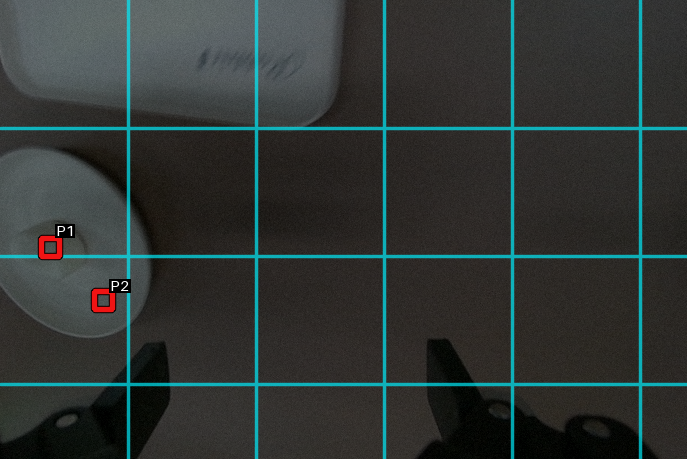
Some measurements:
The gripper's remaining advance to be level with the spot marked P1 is 234 mm.
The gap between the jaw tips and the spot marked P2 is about 346 mm.
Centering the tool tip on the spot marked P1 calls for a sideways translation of 239 mm left.
